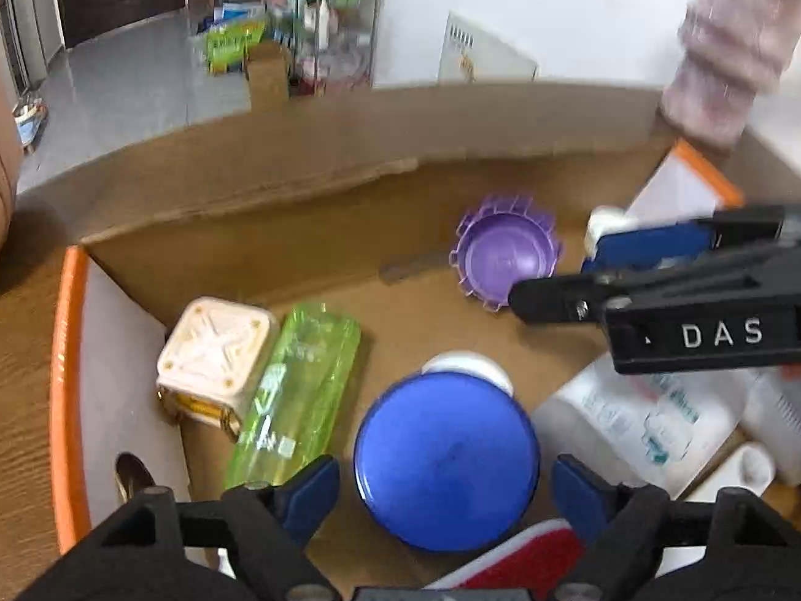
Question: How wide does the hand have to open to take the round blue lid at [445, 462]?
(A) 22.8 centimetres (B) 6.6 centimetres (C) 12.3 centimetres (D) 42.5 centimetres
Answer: B

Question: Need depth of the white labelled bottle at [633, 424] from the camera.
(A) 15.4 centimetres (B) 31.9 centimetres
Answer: A

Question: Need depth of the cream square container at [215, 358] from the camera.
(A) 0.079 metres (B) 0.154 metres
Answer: B

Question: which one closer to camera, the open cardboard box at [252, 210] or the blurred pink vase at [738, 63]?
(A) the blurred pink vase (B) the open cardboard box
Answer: B

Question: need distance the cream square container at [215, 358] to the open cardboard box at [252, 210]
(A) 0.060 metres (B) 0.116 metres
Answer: A

